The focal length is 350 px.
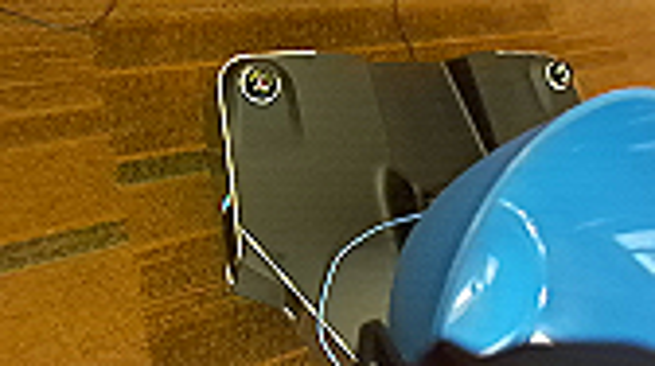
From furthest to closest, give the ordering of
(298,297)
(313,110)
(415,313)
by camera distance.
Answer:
1. (313,110)
2. (298,297)
3. (415,313)

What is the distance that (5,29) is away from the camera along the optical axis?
0.677m

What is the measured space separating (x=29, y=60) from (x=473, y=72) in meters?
0.825

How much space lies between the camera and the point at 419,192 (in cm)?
46.3

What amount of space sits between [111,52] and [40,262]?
42.4cm

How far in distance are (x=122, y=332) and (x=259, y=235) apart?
43.4 centimetres

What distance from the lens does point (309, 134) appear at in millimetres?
467

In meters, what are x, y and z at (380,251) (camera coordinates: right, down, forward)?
(0.064, 0.083, 0.427)

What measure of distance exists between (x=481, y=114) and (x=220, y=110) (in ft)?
1.353

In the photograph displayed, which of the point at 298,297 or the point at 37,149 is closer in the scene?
the point at 298,297

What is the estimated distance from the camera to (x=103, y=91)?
702 millimetres

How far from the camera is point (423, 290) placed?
192 millimetres

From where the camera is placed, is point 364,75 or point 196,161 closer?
point 364,75

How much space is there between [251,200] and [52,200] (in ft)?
1.567

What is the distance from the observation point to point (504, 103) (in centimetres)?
59.2

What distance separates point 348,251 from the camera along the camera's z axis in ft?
1.373

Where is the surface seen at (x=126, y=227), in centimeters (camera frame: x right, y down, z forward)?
(-38.1, 8.5, 67.2)

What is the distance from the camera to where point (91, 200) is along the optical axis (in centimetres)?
66.6

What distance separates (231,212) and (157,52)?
511mm

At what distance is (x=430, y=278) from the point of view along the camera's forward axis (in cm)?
18.9

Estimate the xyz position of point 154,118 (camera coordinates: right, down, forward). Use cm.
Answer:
(-35.1, -13.1, 71.7)

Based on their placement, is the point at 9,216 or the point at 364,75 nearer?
the point at 364,75

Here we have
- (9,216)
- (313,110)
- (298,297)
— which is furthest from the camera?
(9,216)
